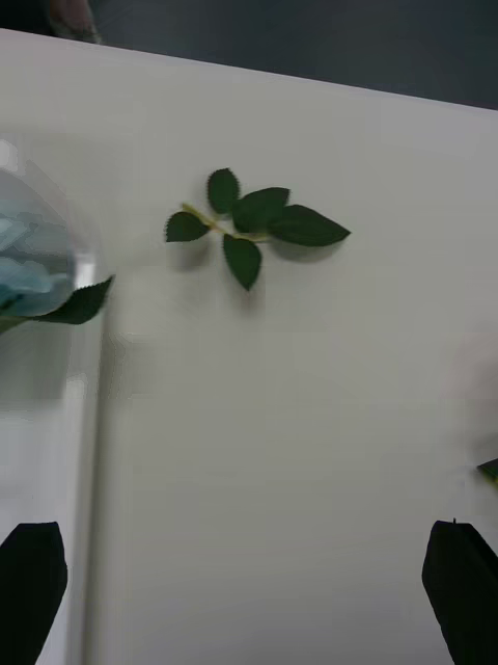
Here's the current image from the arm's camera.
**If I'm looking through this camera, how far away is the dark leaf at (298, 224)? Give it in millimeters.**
337 mm.

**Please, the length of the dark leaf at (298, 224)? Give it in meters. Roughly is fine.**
0.06 m.

